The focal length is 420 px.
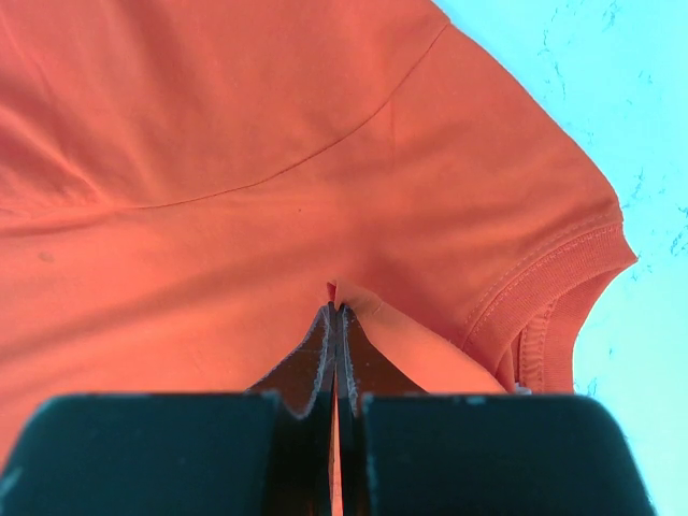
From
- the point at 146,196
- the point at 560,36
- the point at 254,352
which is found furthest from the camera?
the point at 254,352

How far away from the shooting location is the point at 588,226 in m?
0.20

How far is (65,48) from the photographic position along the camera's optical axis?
0.18 m

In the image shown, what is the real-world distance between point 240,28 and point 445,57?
0.290 feet

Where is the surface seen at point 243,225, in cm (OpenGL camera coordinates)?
(-4.7, 1.6, -20.1)

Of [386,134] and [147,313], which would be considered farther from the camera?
[147,313]

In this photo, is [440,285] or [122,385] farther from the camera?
[122,385]

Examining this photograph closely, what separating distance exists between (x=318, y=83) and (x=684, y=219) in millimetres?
181

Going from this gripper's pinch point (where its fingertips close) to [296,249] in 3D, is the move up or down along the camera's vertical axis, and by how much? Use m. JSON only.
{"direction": "up", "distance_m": 0.025}

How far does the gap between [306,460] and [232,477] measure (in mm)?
23

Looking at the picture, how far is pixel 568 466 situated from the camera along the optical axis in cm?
3.0

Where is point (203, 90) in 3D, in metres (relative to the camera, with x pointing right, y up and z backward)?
(-0.061, 0.074, -0.184)

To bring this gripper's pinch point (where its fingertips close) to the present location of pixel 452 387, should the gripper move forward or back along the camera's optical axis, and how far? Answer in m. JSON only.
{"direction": "forward", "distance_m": 0.029}

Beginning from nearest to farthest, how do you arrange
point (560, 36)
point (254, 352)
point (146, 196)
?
point (560, 36), point (146, 196), point (254, 352)

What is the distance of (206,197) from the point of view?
0.20 meters

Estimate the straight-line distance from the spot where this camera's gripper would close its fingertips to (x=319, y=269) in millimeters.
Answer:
60

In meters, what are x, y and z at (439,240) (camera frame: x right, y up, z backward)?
(0.046, 0.009, -0.200)

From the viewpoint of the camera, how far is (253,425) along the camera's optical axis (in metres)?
0.03

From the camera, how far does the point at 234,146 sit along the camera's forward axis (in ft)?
0.62

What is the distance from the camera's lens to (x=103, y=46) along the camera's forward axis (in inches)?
7.10

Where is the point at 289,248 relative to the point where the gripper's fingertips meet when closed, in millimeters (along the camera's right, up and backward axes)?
(-23, 26, -54)

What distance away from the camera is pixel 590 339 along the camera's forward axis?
21.3cm

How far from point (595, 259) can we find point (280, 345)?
160 mm

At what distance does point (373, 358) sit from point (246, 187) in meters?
0.12

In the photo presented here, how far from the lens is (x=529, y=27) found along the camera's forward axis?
0.17 metres

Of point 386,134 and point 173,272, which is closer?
point 386,134

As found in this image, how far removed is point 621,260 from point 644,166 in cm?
4.4
